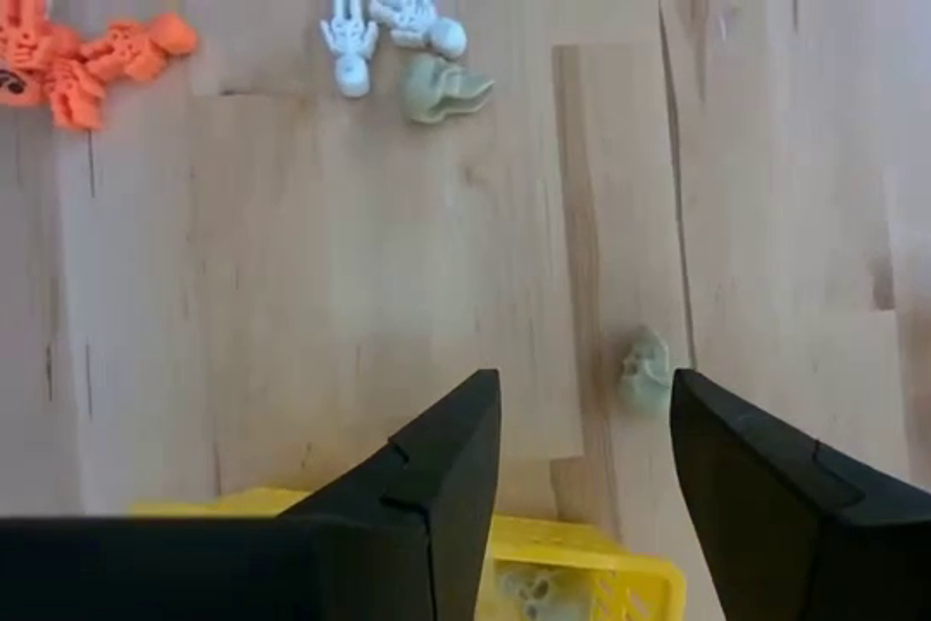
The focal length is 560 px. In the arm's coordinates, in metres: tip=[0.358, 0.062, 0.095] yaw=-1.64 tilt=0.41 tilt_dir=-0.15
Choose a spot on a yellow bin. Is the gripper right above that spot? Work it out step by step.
Yellow bin: pixel (638, 585)
Going straight down, the gripper lands at: (562, 370)
Offset right in the picture ≈ 0.020 m
Offset up in the picture ≈ -0.063 m
Picture right, in the arm's axes = (cos(yaw), sin(yaw)) = (cos(-1.64), sin(-1.64)) = (-0.069, -0.998)
Picture up, in the arm's axes = (-sin(yaw), cos(yaw)) = (0.998, -0.069)
Move = offset right × picture right + offset up × picture up = 0.020 × (-0.069, -0.998) + (-0.063) × (0.998, -0.069) = (-0.064, -0.016) m
New position = tip + move = (0.358, 0.062) + (-0.064, -0.016) = (0.294, 0.046) m
Length of the move = √((-0.064)² + (-0.016)²) = 0.066 m
Lined up (within 0.02 m)? 0.066 ≥ 0.02, so no
